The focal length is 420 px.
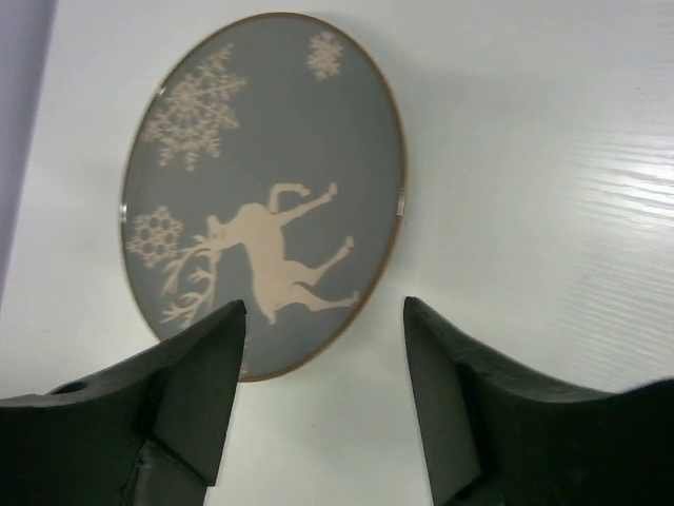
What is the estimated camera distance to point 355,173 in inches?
8.07

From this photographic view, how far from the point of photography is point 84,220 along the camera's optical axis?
381 millimetres

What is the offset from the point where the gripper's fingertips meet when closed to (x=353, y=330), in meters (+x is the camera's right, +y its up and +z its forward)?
(0.014, -0.026, 0.102)

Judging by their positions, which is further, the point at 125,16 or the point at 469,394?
the point at 125,16

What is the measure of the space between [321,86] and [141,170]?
14.6cm

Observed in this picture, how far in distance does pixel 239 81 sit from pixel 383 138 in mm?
110

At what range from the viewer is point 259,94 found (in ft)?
0.804

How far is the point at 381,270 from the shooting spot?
0.186 meters

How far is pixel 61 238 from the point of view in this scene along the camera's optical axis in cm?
39.8

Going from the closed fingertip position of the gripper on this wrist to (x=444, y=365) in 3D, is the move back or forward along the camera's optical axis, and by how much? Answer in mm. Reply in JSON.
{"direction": "back", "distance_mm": 54}

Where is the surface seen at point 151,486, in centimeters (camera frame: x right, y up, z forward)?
(-3.5, -4.3, 7.7)

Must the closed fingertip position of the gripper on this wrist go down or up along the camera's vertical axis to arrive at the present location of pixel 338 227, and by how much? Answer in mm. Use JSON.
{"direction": "up", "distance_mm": 34}

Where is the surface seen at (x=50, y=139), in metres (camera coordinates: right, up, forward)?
(-0.294, 0.118, 0.418)

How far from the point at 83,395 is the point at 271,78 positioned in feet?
0.698

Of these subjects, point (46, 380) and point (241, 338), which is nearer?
point (241, 338)

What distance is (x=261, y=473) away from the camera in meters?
0.277

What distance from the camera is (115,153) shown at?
0.365m

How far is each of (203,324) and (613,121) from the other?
0.663 feet

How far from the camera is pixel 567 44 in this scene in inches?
8.08

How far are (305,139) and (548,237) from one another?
0.135 meters

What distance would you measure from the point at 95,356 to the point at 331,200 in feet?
0.928

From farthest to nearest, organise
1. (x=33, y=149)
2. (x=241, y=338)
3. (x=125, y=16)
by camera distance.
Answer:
(x=33, y=149) → (x=125, y=16) → (x=241, y=338)

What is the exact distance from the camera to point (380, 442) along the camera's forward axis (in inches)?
9.43

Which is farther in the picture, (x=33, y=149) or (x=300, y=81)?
(x=33, y=149)

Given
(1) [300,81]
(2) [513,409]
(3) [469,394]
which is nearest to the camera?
(2) [513,409]

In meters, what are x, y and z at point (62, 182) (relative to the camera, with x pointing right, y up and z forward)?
(-0.270, 0.071, 0.402)

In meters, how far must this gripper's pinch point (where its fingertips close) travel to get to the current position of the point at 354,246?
0.057
